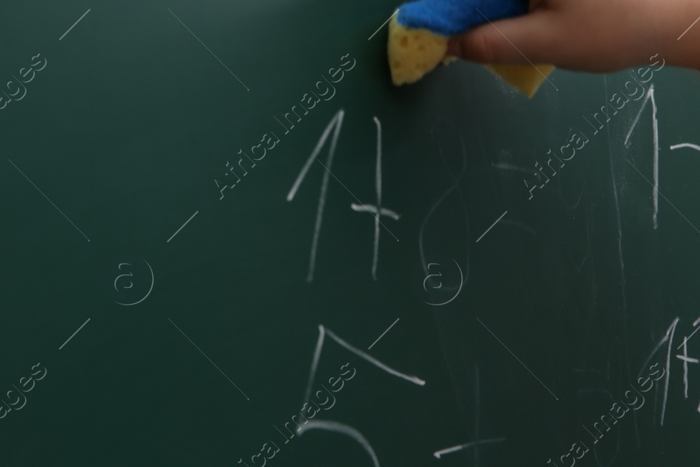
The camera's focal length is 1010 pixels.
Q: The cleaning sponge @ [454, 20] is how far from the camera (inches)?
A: 19.4 in
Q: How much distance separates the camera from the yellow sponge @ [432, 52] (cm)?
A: 50.8 cm
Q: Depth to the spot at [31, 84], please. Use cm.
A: 47.1 cm
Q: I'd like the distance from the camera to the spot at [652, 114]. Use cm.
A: 61.1 cm
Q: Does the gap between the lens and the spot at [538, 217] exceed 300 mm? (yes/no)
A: yes
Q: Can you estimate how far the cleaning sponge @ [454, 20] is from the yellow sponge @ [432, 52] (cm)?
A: 2.3 cm
